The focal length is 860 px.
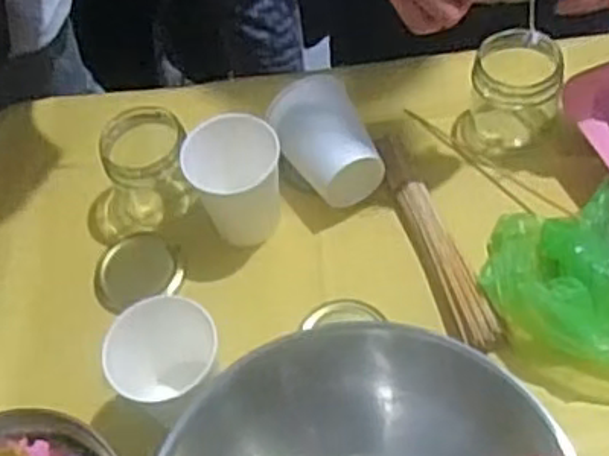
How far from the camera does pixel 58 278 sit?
70.2cm

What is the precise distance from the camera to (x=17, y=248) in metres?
0.714

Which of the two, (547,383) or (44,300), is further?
(44,300)

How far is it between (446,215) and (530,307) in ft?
0.420

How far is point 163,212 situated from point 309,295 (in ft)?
0.491

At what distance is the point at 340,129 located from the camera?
2.191ft

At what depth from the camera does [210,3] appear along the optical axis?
1182mm

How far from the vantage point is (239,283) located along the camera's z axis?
68.3 cm

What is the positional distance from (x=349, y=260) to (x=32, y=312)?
255mm

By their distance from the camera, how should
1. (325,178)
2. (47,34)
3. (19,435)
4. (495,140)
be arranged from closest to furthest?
(19,435) < (325,178) < (495,140) < (47,34)

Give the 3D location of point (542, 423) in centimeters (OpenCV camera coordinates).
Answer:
(13.7, 11.2, 49.6)

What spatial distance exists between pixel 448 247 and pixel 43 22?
0.514 m

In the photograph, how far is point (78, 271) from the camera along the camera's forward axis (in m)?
0.707

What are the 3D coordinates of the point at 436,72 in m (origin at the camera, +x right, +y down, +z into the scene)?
(0.116, -0.138, 0.760)

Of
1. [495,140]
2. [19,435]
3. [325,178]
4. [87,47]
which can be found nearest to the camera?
[19,435]

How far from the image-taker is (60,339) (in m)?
0.673

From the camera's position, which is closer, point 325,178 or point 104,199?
point 325,178

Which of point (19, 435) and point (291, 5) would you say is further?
point (291, 5)

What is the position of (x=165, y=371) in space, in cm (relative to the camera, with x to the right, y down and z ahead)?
(-10.2, 10.5, 62.9)

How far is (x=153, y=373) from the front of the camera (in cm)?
62.2

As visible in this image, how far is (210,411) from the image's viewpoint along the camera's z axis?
53.1 centimetres

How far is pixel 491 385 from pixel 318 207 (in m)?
0.231

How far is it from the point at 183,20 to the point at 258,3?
6.33 inches
